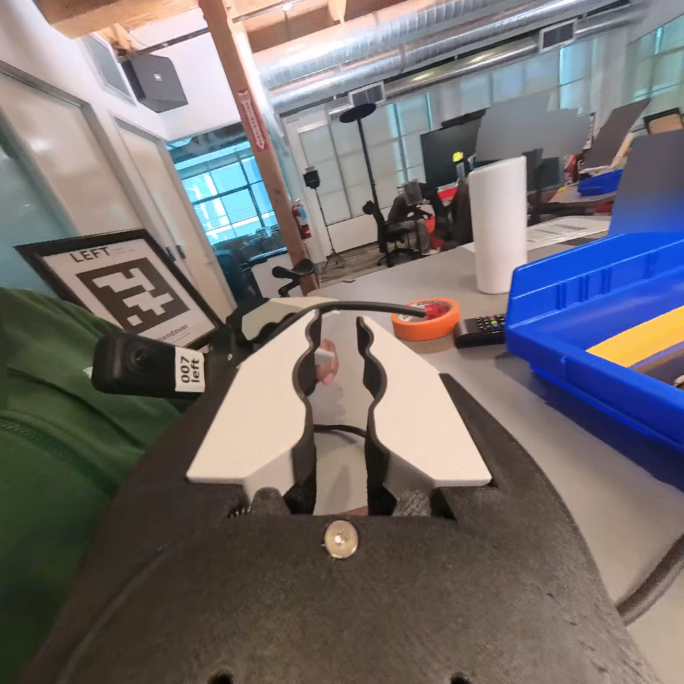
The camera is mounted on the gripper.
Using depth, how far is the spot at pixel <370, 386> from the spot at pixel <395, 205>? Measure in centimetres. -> approximately 436.5 cm
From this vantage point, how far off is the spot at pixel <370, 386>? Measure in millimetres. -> approximately 110 mm
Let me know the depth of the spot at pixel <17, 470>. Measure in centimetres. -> approximately 18.0 cm
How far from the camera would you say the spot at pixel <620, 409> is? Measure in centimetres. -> approximately 18.1 cm
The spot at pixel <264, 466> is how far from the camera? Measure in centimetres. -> approximately 6.6 cm
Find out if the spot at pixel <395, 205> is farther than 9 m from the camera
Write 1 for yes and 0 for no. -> 0
